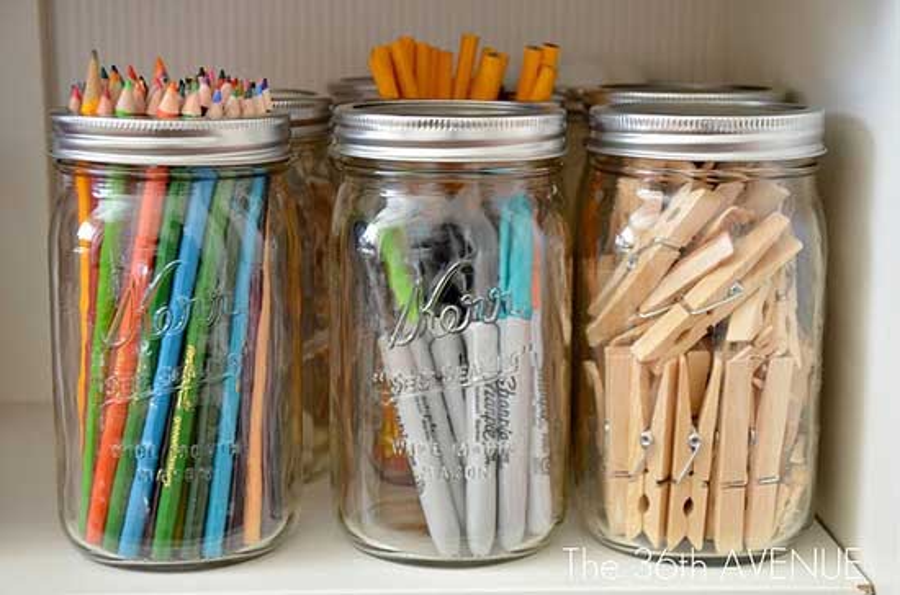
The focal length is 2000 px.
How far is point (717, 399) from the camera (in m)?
0.75
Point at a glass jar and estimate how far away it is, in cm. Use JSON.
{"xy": [449, 327], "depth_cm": 74.5}
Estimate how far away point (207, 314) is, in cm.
73.9
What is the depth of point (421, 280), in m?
0.75
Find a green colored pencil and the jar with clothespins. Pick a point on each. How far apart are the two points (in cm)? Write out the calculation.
Green colored pencil: pixel (192, 368), depth ~ 74.1 cm
Jar with clothespins: pixel (699, 326), depth ~ 75.2 cm
Offset in the image plane ~ 19.0 cm
Depth offset = 75.2 - 74.1 = 1.1 cm
Distance = sqrt(offset in the image plane**2 + depth offset**2) = sqrt(19.0**2 + 1.1**2) = 19.0 cm
